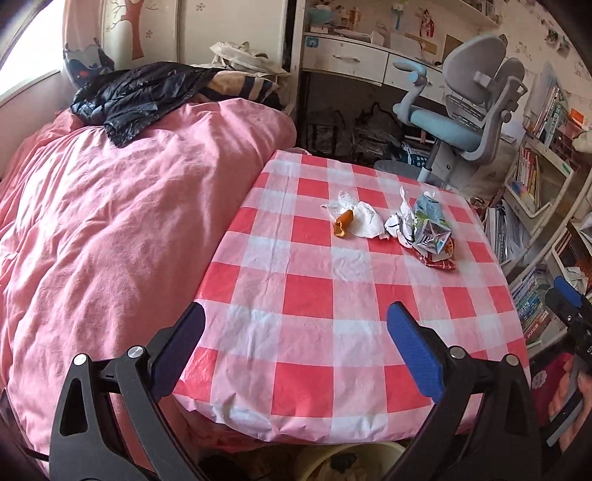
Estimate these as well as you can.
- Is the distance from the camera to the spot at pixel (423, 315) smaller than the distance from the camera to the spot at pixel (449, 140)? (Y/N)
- Y
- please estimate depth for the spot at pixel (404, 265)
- around 0.300 metres
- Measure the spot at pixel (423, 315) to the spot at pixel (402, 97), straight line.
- around 1.658 metres
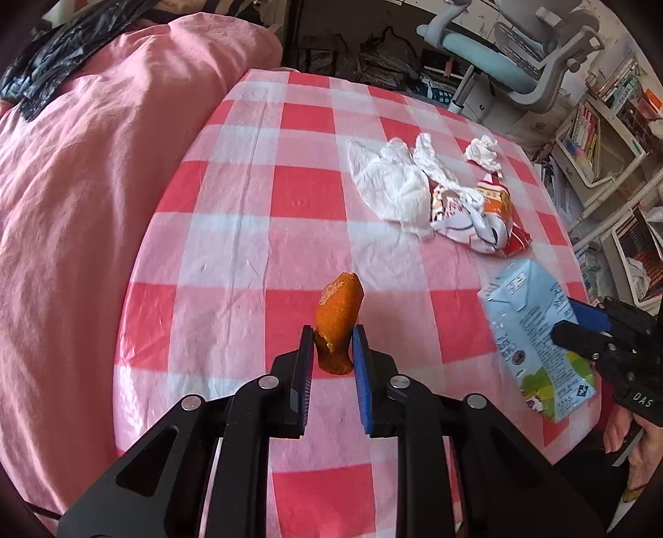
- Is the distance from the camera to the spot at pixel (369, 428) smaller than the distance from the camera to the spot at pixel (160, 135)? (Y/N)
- Y
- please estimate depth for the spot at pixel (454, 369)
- around 0.149 metres
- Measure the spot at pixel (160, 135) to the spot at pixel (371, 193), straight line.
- around 0.196 metres
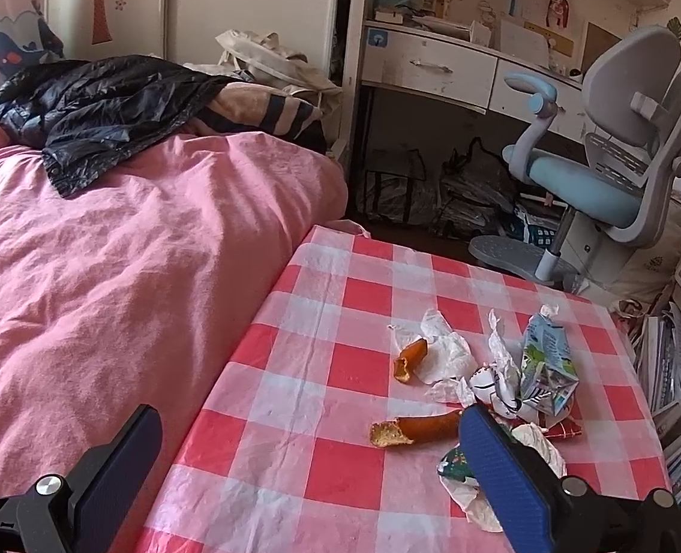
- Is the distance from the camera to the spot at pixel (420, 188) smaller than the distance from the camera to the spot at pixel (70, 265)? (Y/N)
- N
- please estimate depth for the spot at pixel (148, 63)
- around 0.716 metres
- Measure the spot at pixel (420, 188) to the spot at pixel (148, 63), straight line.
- around 1.088 metres
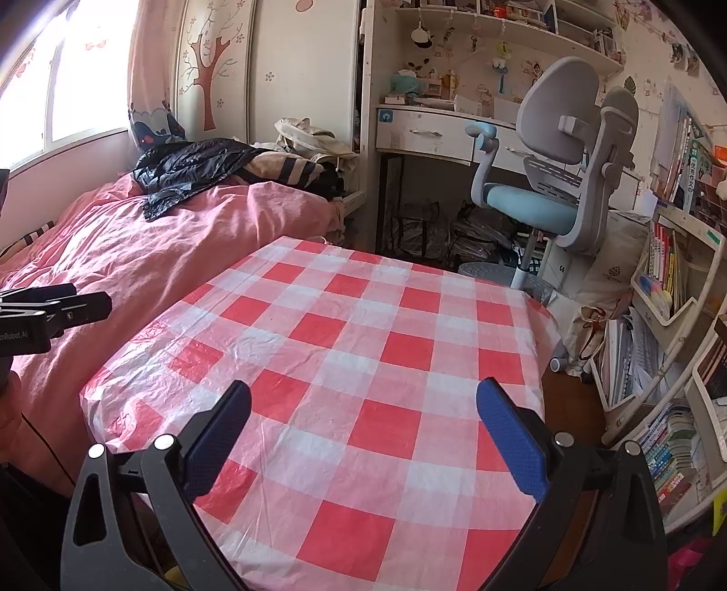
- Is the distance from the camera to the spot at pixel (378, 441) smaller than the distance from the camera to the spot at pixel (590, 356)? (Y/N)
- Y
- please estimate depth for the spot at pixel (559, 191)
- around 0.541 metres
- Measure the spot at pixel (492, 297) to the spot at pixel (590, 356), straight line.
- around 0.677 metres
